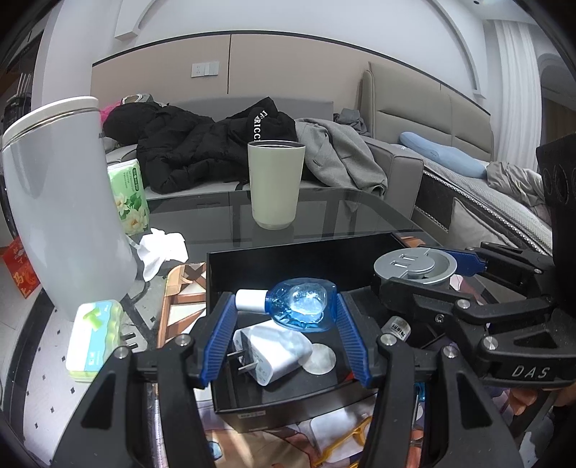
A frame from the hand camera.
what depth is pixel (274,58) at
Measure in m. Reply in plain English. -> From the viewpoint of this photo, pixel (274,58) is 1.025 meters away.
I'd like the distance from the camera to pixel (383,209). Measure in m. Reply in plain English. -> The distance between the camera and pixel (383,209) comes out to 0.453 meters.
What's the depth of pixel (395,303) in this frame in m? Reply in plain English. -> From where the picture was taken, pixel (395,303) is about 0.108 meters away.
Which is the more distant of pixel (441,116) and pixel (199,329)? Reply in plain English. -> In terms of distance to the camera, between pixel (441,116) and pixel (199,329) the larger belongs to pixel (441,116).
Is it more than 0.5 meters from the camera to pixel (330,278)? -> No.
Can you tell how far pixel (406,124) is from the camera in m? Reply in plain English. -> The range from the camera to pixel (406,124) is 1.221 meters.
